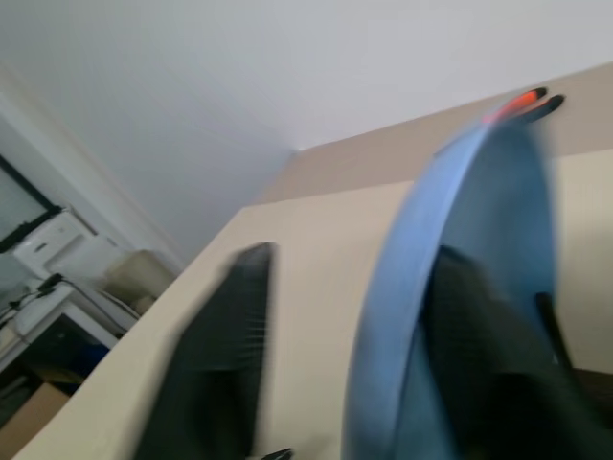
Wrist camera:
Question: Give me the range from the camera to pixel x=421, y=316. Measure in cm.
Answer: Around 7.7 cm.

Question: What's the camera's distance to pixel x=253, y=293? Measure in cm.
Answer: Around 7.5 cm.

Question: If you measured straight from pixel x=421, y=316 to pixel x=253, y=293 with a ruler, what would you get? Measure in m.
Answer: Around 0.034 m.

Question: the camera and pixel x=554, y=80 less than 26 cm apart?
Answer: No.

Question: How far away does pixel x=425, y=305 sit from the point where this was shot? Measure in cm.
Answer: Around 7.6 cm.

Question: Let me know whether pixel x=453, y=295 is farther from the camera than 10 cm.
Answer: No.

